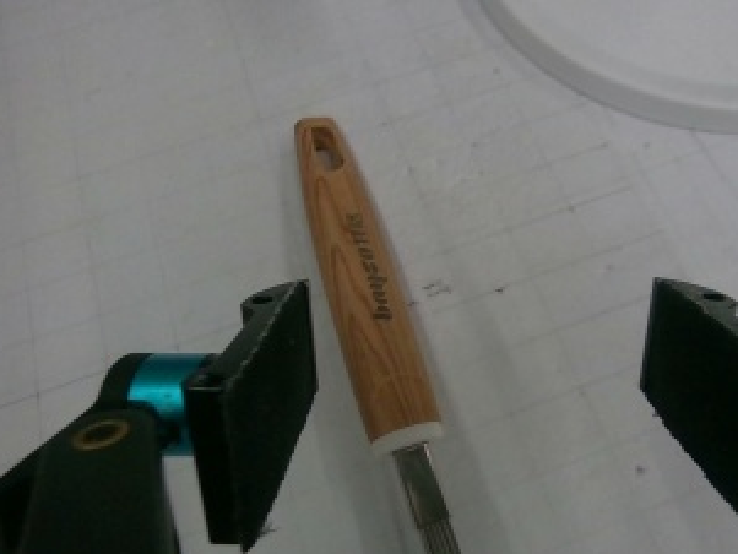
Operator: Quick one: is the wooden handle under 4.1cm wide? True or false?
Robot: True
